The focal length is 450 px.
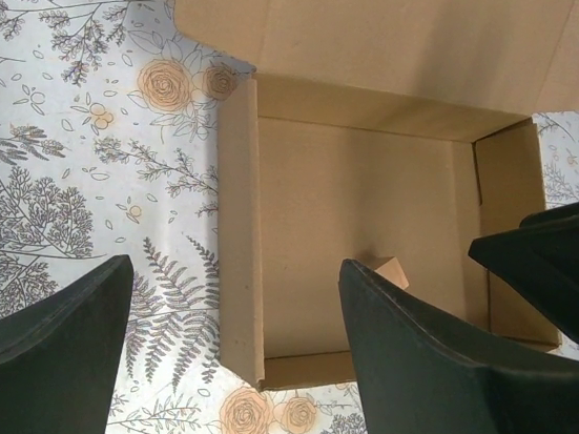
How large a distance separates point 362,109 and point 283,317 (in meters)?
0.166

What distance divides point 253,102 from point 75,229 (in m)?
0.137

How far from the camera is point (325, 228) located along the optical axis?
355 millimetres

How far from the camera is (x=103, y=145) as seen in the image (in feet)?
0.939

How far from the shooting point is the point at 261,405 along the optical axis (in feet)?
1.035

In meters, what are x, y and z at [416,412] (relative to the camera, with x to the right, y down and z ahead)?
(0.024, 0.037, 0.089)

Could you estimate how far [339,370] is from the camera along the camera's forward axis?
0.978 ft

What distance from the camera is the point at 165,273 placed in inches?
11.63

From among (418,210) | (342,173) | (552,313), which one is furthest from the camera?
(418,210)

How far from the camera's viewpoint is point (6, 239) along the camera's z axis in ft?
0.831

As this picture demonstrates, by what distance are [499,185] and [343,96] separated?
18.6cm

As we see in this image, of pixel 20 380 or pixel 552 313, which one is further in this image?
pixel 552 313

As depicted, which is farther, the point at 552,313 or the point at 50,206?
the point at 50,206

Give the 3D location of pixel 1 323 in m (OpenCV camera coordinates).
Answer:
(-0.059, 0.022, 0.086)

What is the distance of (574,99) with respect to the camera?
0.396 metres

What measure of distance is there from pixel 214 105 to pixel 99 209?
0.113 m

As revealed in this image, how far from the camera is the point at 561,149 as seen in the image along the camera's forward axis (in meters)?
0.507

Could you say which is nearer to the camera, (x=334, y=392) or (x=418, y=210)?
(x=334, y=392)

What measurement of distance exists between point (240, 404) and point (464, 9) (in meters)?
0.315

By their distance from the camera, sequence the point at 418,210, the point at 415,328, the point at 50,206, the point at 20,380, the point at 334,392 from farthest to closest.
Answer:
1. the point at 418,210
2. the point at 334,392
3. the point at 50,206
4. the point at 415,328
5. the point at 20,380

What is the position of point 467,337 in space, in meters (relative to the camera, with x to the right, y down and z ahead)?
(0.033, 0.022, 0.088)

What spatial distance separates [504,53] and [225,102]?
21.6 centimetres

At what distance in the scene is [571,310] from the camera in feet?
0.793
